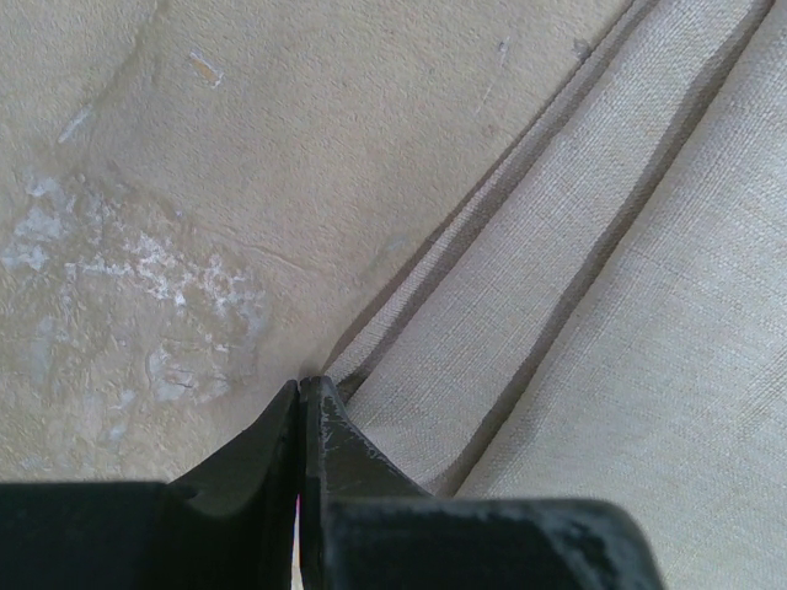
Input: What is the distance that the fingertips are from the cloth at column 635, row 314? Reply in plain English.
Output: The Euclidean distance from the gripper fingertips to the cloth at column 635, row 314 is 88 mm.
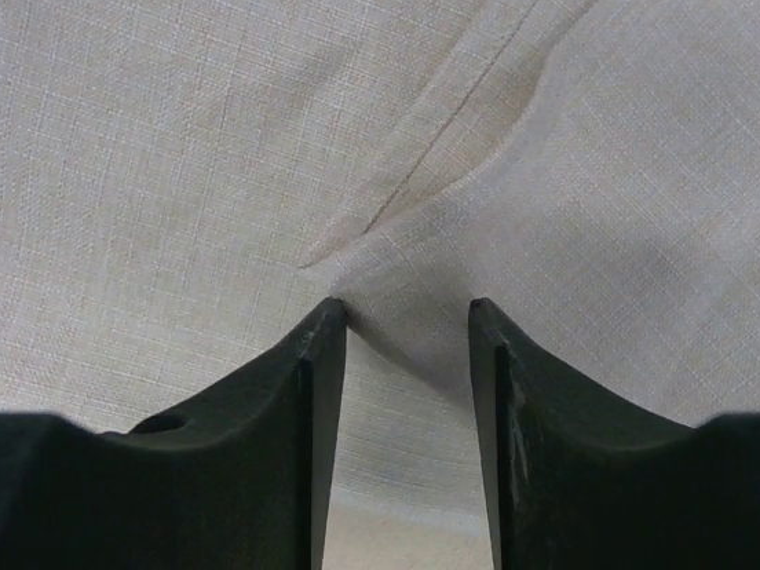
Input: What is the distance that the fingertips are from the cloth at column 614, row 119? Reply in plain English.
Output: The Euclidean distance from the gripper fingertips to the cloth at column 614, row 119 is 74 mm.
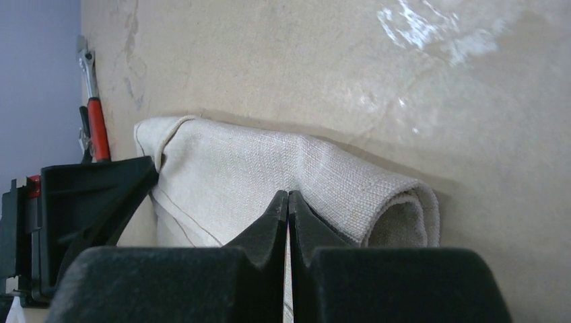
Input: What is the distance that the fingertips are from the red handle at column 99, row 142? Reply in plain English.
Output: The Euclidean distance from the gripper fingertips to the red handle at column 99, row 142 is 401 mm.
